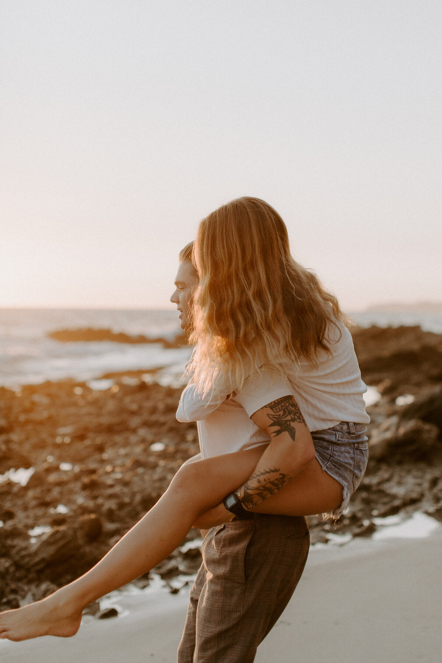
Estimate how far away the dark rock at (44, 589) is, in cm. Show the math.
Opposite edges: (33, 597), (57, 586)
Physical size: about 15.5 cm
Apparent size = sqrt((57 - 33)^2 + (597 - 586)^2) = 26 px
Focal length: about 540 px
Distance from the camera = focal length * physical size / apparent size = 540 * 15.5 / 26 = 321.9 cm
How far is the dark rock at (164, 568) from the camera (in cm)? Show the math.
Opposite edges: (153, 572), (176, 560)
Physical size: about 16.0 cm
Apparent size = sqrt((176 - 153)^2 + (572 - 560)^2) = 26 px
Distance from the camera = focal length * physical size / apparent size = 540 * 16.0 / 26 = 332.3 cm
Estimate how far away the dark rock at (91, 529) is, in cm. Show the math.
Opposite edges: (90, 513), (90, 542)
Physical size: about 19.8 cm
Apparent size = 542 - 513 = 29 px
Distance from the camera = focal length * physical size / apparent size = 540 * 19.8 / 29 = 368.7 cm
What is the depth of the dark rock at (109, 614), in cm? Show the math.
Opposite edges: (97, 616), (118, 612)
Physical size: about 11.0 cm
Apparent size = sqrt((118 - 97)^2 + (616 - 612)^2) = 21 px
Distance from the camera = focal length * physical size / apparent size = 540 * 11.0 / 21 = 282.9 cm
